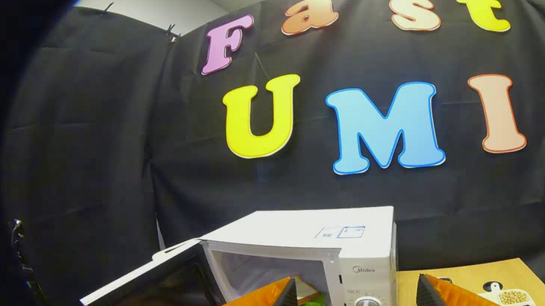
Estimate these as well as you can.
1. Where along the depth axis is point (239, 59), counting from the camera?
about 969 mm
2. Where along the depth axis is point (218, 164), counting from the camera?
about 935 mm
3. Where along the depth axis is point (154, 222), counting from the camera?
about 1020 mm
